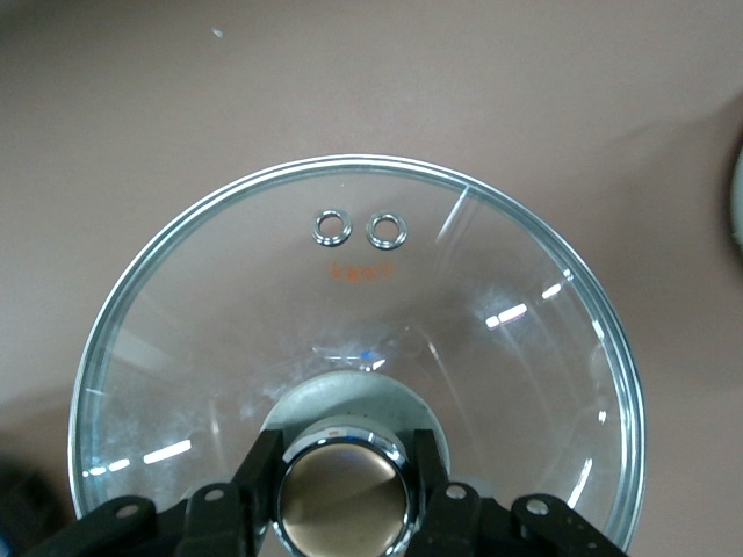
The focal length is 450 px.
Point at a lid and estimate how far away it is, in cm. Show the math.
Position in the image: (432, 290)
Edge pixels: (94, 326), (631, 359)
Size in pixels = sqrt((631 - 94)^2 + (359 - 326)^2) = 538 px
Physical size: about 22.8 cm
Depth = focal length * physical size / size in pixels = 450 * 22.8 / 538 = 19.1 cm
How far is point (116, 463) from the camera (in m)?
0.192
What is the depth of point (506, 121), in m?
0.397
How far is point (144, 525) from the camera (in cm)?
10.4
